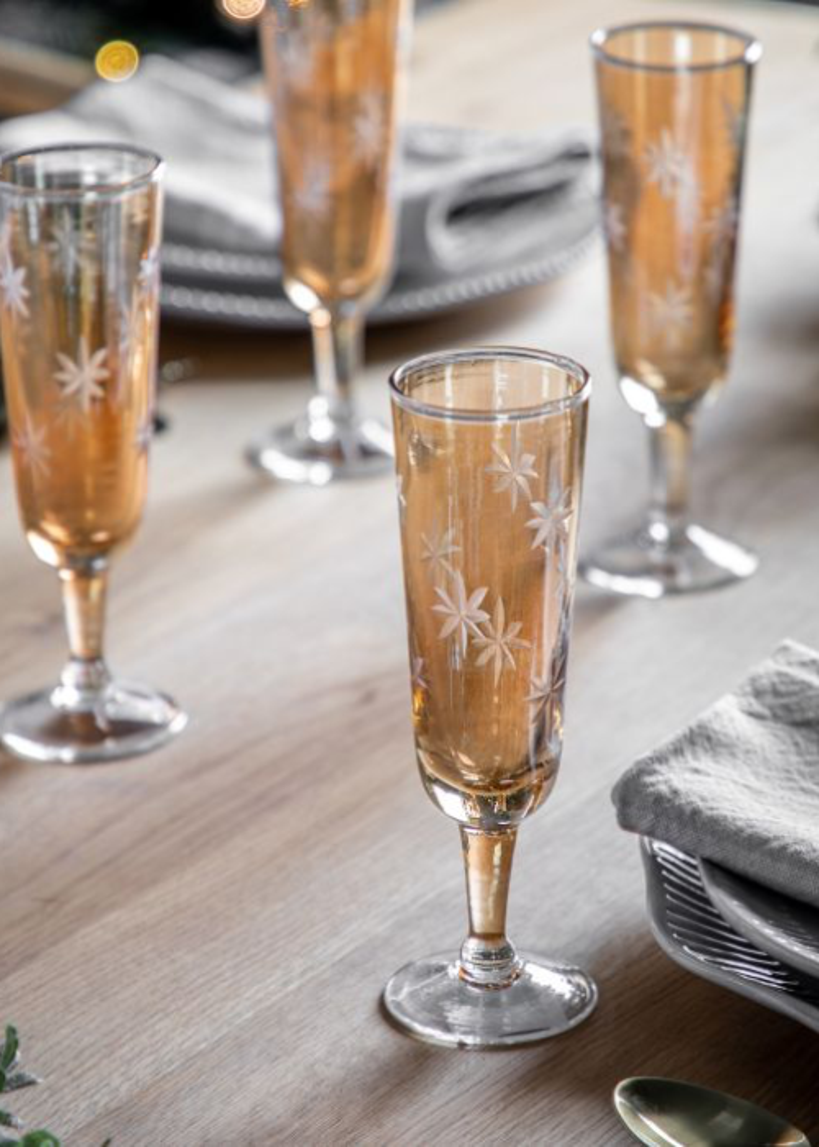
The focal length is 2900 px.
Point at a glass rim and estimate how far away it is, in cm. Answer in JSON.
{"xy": [490, 356], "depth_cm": 77.4}
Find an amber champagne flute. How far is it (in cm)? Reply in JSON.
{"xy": [487, 657], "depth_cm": 75.7}
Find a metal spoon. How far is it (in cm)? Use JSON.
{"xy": [698, 1116], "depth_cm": 74.8}
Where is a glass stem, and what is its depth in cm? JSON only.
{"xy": [488, 910], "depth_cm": 80.4}
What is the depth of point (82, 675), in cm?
99.5
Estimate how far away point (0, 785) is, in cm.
94.1
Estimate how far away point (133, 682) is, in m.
1.011
